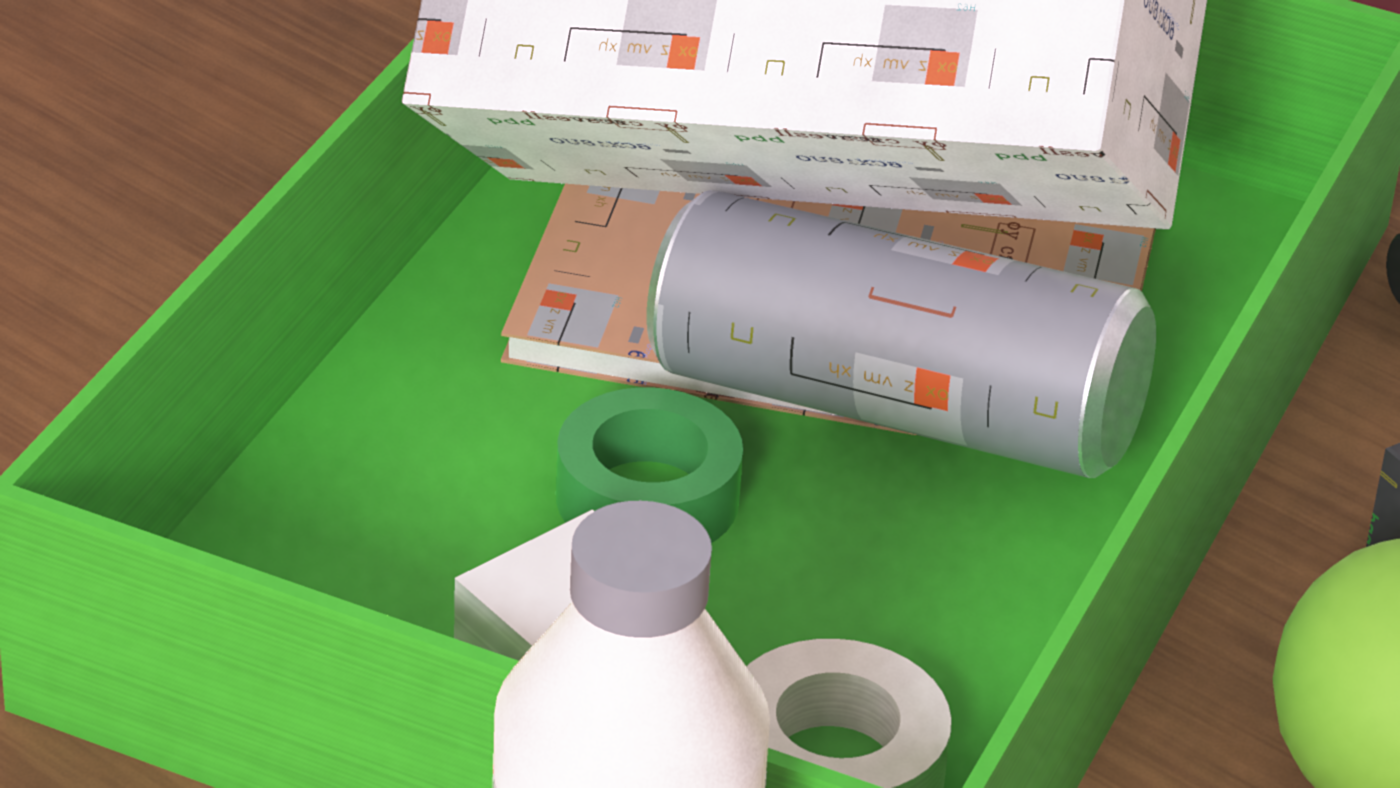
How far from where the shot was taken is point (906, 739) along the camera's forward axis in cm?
103.3

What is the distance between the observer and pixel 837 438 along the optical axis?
45.51 inches

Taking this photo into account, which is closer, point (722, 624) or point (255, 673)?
point (255, 673)

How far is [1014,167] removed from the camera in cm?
106.7

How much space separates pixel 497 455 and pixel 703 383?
6.6cm

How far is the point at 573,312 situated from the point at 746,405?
58 mm

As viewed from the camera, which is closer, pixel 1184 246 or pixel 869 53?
pixel 869 53

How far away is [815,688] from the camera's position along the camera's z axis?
1053mm

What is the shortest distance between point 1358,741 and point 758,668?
0.15 m

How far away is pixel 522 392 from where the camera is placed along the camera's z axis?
116.5 cm

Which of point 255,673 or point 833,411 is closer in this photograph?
point 255,673

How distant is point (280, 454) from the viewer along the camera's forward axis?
1138 millimetres

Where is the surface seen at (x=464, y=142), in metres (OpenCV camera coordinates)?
(-0.066, -0.071, 1.145)

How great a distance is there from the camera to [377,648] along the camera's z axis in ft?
3.22

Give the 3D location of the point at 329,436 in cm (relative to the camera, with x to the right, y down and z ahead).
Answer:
(-10.4, 1.2, 114.6)

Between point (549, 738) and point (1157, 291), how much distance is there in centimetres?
39.2

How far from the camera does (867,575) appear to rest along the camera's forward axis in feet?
3.64
